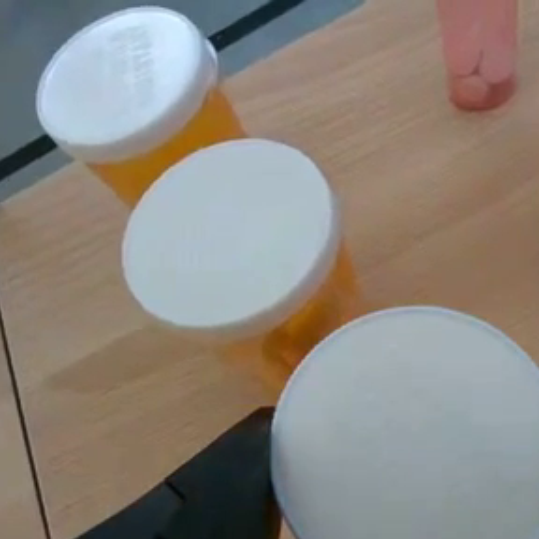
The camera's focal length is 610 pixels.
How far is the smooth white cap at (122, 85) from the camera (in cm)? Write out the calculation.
Real span: about 4.4 cm
Endpoints: (51, 136), (199, 31)
Span in pixels = sqrt((199 - 51)^2 + (136 - 31)^2) = 181 px
Depth = focal length * real span / span in pixels = 610 * 4.4 / 181 = 14.8 cm
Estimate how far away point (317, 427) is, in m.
0.092
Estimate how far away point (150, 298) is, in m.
0.115
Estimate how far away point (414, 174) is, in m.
0.198
